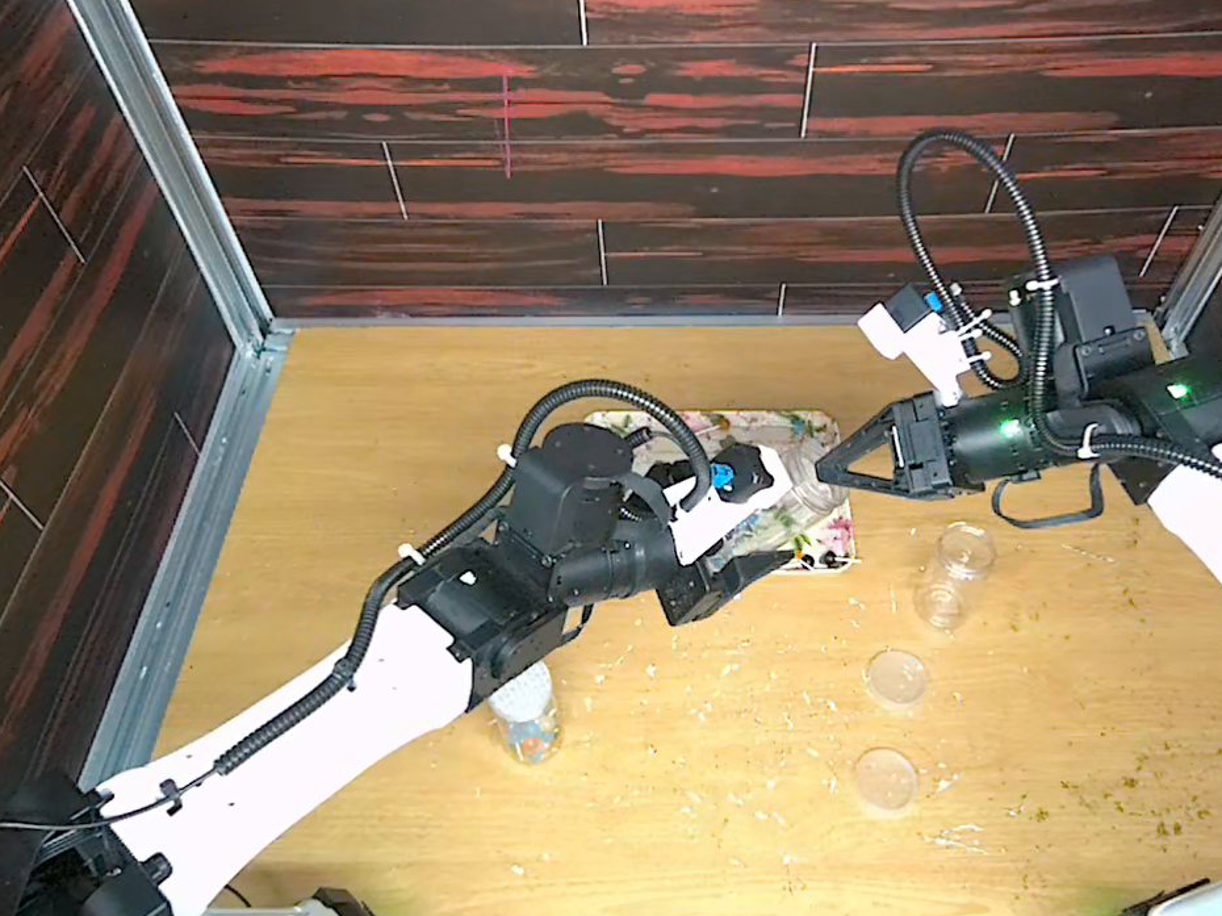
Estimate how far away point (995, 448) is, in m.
0.61
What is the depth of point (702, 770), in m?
0.87
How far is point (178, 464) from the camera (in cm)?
109.1
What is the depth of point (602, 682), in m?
0.93
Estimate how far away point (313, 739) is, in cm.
47.2
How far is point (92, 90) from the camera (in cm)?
95.1
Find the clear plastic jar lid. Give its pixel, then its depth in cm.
(899, 681), 92.4 cm
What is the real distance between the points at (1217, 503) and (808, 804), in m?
0.50
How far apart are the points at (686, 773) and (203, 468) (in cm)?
67.7
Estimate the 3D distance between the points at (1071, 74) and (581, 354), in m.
0.63
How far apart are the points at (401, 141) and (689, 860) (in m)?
0.77
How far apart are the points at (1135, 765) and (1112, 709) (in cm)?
5.4
